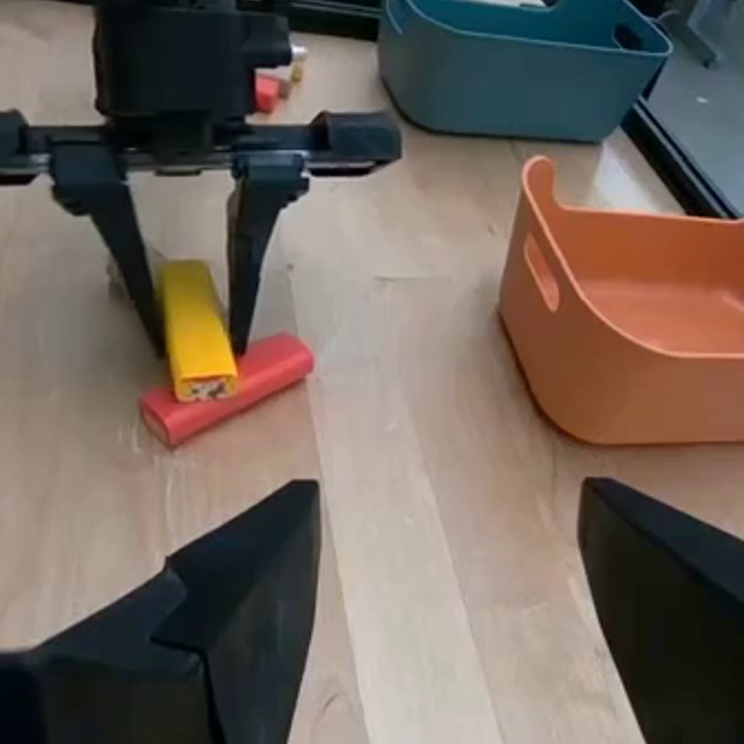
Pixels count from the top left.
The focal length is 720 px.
**From the point of view of a person staring straight into this camera, is the teal bin at x=497, y=69 toward their right or left?
[1] right [2] left**
2

**To centre the yellow bar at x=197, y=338 by trimming the frame, which side should I trim, left or right?
[1] left [2] right**
2

**Suppose the orange bin at x=698, y=336 gets bumped rightward in the photo. Does that move it toward the centre?
[1] yes [2] no**
2

